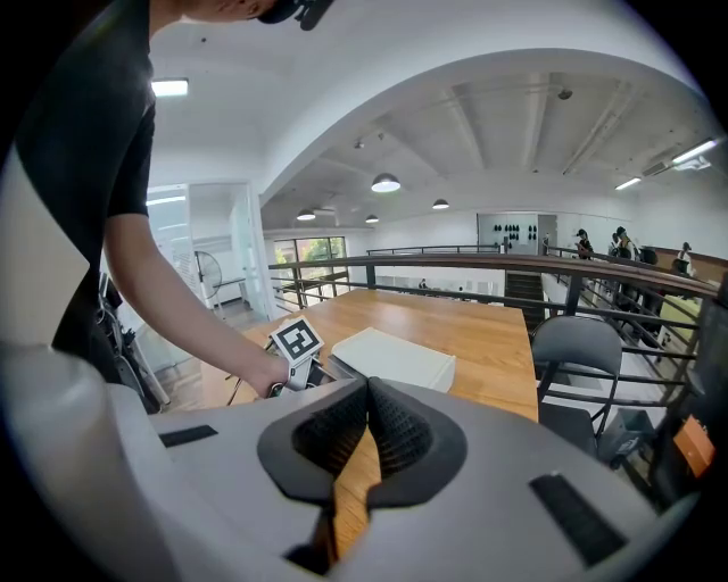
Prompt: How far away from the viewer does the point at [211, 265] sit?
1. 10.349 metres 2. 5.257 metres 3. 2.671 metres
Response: 3

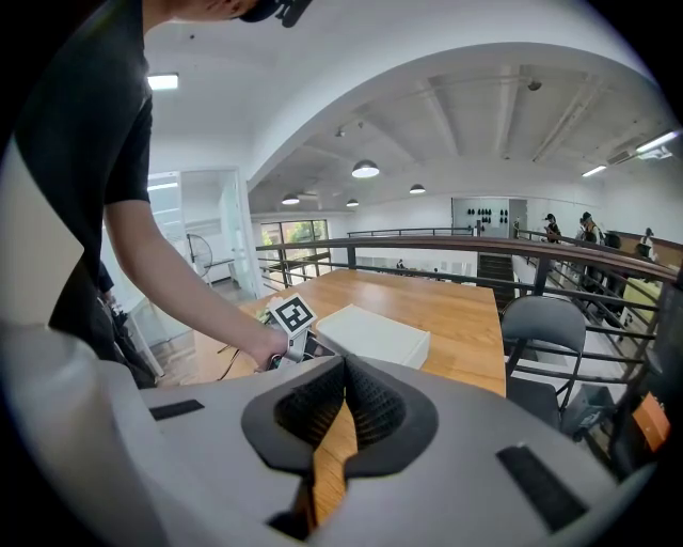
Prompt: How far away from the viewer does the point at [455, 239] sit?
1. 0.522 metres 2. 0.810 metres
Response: 2

